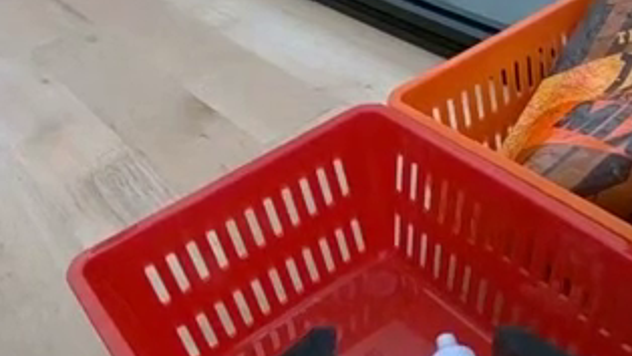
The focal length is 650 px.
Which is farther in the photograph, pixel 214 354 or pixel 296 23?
pixel 296 23

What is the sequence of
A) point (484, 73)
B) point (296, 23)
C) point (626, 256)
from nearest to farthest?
1. point (626, 256)
2. point (484, 73)
3. point (296, 23)

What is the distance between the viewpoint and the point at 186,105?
1.168 feet

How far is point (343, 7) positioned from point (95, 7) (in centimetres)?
19.2

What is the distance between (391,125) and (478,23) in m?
0.153

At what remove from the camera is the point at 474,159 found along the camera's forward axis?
0.188m

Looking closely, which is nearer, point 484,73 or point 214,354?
point 214,354

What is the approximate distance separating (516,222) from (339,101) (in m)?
0.168

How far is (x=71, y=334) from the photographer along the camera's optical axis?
0.238 meters

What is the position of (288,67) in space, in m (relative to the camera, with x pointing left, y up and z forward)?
(0.015, 0.061, 0.370)

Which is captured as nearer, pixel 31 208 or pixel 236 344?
pixel 236 344

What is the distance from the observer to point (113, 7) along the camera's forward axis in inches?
18.98

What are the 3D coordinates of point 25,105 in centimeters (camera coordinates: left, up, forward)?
(16.6, 4.1, 38.5)

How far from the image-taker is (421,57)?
1.165 ft

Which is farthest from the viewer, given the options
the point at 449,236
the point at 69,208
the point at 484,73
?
the point at 69,208

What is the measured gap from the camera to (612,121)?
8.39 inches

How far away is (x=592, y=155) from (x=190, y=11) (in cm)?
32.2

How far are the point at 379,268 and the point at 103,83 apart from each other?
0.233 metres

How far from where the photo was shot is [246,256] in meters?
0.210

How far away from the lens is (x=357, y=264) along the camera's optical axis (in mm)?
235

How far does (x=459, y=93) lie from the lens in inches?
9.29

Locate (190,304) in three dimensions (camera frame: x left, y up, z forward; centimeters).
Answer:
(3.9, -4.0, 20.2)
